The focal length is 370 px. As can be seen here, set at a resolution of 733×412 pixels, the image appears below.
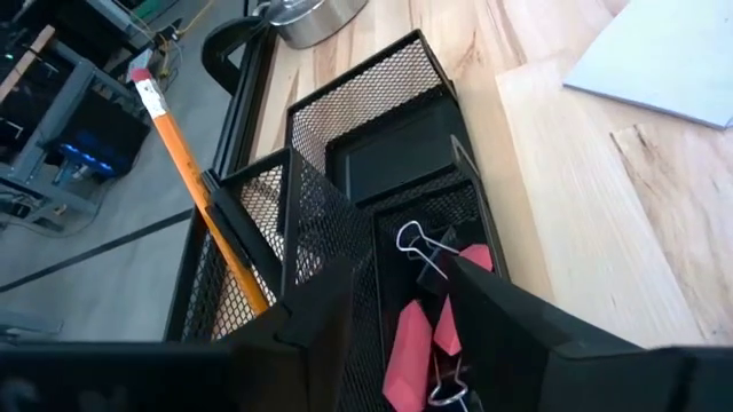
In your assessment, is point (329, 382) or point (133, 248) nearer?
point (329, 382)

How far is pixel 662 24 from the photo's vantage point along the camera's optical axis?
0.624ft

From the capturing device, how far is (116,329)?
1.893 meters

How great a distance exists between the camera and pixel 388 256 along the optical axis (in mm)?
179

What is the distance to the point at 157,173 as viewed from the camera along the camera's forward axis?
2518 millimetres

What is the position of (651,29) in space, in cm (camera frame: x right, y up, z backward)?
(14.8, 9.5, -19.3)

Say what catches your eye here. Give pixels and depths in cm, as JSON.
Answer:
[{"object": "organizer", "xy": [389, 172], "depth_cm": 24.4}]

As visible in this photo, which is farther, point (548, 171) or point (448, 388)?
point (548, 171)

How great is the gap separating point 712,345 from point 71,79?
3.701 metres

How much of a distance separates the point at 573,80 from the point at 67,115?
3.327 metres

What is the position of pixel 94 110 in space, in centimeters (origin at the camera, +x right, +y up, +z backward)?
(-203.5, 73.8, -271.9)

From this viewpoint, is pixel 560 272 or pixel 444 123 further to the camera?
pixel 444 123

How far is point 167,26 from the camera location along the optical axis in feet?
12.970

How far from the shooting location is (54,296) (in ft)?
8.129

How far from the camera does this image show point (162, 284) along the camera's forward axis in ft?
6.113

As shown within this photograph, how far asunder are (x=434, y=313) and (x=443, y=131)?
11.6 centimetres

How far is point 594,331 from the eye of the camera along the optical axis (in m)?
0.063

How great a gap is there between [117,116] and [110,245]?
111.5 centimetres
